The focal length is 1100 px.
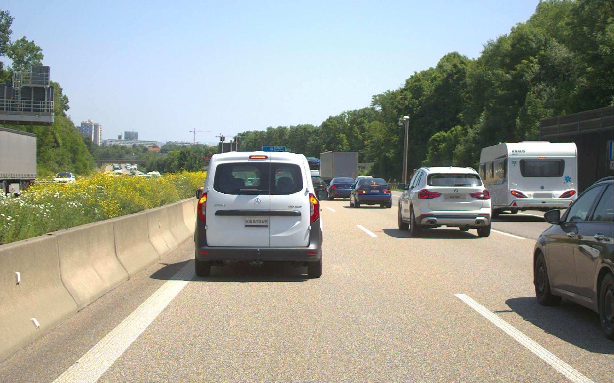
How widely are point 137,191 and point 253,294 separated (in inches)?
235

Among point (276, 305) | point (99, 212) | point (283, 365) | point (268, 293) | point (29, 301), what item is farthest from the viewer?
point (99, 212)

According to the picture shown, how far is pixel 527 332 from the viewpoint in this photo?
10.5 meters

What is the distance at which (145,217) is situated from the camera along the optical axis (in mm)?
17237

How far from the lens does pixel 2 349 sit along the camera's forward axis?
8337mm

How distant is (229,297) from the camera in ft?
43.1

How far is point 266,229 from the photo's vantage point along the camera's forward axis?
47.2 ft

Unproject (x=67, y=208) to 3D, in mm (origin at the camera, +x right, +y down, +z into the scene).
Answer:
(-3304, 293, 15253)

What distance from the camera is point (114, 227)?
47.0 ft

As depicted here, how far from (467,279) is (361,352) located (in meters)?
6.74

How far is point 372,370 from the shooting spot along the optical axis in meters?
8.50

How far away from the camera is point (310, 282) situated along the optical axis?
595 inches

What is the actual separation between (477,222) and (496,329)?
46.8ft

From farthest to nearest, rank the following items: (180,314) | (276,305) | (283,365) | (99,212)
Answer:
(99,212) > (276,305) > (180,314) > (283,365)

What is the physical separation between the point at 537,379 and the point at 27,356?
13.1 feet

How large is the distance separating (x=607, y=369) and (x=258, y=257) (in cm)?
657

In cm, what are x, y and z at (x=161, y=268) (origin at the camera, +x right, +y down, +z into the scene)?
(-220, 124, 1681)

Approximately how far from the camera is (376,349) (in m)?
9.44

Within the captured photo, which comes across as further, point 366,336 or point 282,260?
point 282,260

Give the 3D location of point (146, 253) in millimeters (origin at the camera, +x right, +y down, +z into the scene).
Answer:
(-2416, 1008, 16735)

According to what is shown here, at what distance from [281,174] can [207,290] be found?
1.91 m

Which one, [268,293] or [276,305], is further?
[268,293]

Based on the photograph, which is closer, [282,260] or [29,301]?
[29,301]
